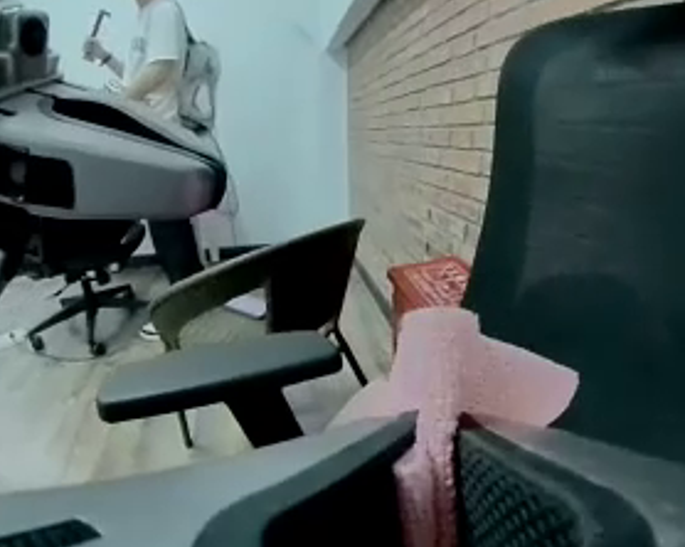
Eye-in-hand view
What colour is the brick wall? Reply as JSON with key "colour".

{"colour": "tan"}

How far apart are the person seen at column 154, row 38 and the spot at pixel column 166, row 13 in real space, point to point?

0.14 meters

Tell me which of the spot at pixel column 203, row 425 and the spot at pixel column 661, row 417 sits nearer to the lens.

the spot at pixel column 661, row 417

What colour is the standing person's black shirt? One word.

White

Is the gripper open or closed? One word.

Closed

